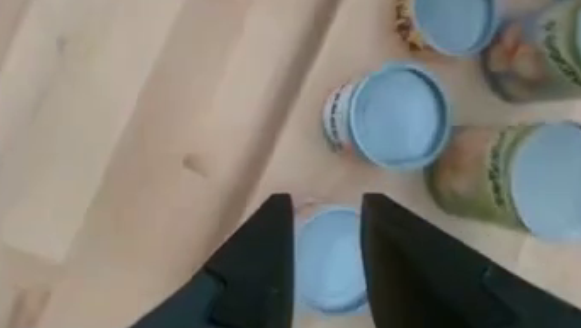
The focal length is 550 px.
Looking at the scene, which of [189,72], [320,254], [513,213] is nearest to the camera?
[513,213]

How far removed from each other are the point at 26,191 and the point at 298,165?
0.188 meters

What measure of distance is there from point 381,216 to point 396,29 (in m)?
0.314

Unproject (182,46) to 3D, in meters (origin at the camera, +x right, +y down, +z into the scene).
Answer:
(-0.080, -0.086, 0.397)

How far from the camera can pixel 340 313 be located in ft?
1.218

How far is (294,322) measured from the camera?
37.4cm

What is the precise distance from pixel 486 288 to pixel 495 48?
0.360 m

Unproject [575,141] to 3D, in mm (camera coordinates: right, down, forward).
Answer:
(163, -13, 319)

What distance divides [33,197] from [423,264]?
1.165ft

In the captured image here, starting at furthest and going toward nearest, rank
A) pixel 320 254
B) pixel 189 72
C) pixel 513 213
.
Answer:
pixel 189 72 → pixel 320 254 → pixel 513 213

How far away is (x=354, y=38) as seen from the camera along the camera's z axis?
38.2 cm

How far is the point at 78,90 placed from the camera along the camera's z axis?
1.244 ft

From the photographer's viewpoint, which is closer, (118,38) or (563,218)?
(563,218)

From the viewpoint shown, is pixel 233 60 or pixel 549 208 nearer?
pixel 549 208

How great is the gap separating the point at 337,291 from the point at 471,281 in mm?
298

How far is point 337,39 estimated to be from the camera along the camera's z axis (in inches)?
14.92

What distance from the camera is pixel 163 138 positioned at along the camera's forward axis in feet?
1.295

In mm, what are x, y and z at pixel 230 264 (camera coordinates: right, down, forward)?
(-8, 13, 75)

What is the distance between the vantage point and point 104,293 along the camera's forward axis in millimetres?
386

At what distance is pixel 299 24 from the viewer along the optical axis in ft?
1.375

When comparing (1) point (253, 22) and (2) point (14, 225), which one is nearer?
(2) point (14, 225)

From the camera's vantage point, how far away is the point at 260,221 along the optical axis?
9.1 cm
